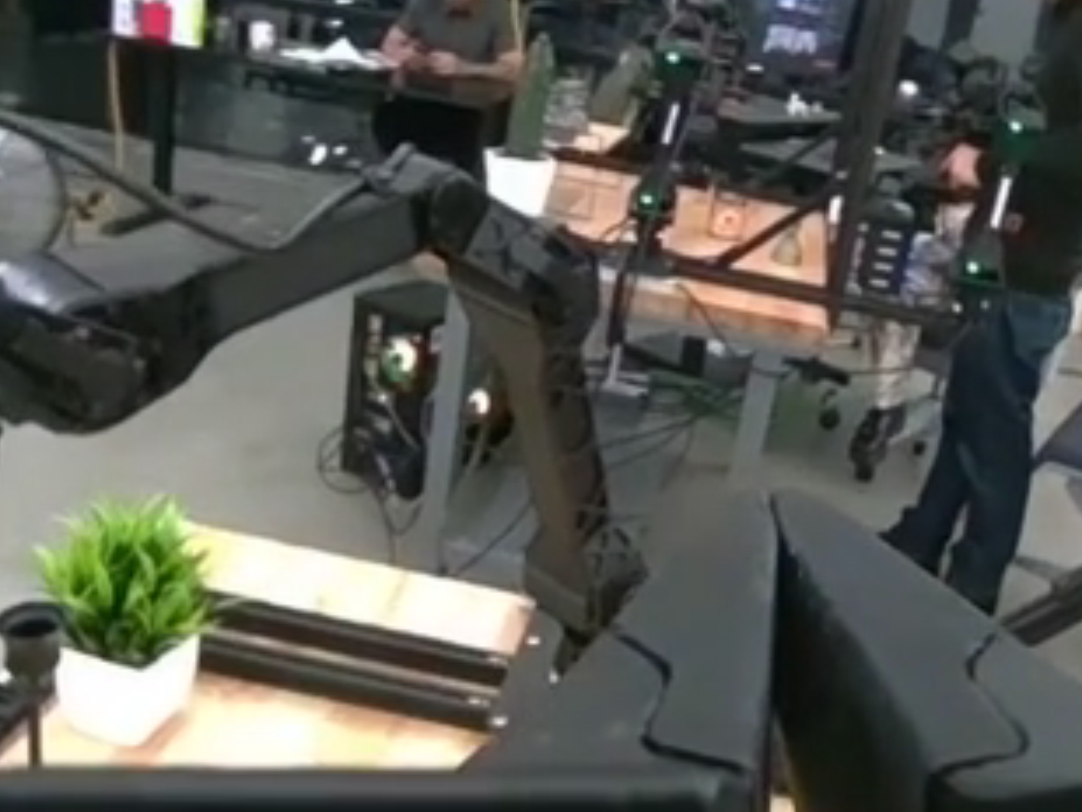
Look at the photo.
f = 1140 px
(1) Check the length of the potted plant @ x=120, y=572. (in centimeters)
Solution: 16.2 cm
